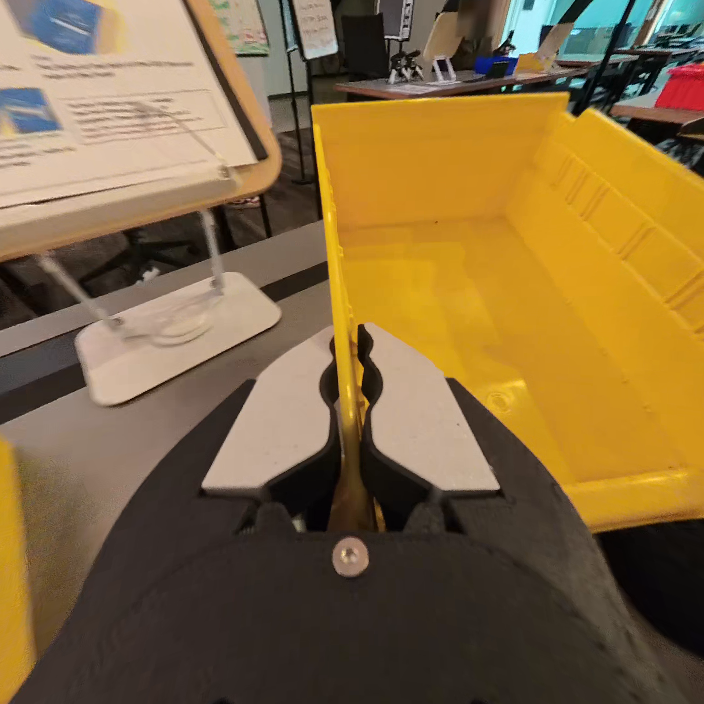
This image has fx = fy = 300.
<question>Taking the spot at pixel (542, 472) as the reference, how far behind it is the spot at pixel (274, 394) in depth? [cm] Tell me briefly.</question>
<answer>2.2 cm.</answer>
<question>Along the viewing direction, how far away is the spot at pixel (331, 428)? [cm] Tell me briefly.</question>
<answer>It's 7.7 cm away.</answer>
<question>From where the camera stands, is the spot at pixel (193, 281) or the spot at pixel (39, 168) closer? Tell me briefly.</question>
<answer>Looks like the spot at pixel (39, 168).</answer>
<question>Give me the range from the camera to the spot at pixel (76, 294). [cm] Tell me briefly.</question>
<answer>The spot at pixel (76, 294) sits about 30.3 cm away.</answer>
